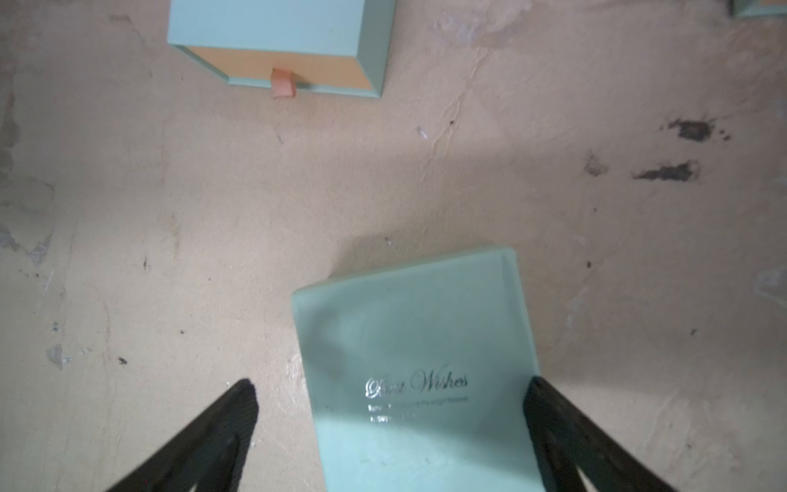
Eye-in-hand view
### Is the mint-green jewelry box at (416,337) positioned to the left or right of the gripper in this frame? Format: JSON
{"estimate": "right"}

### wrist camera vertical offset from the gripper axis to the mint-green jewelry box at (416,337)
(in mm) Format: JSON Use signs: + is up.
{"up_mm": 9}

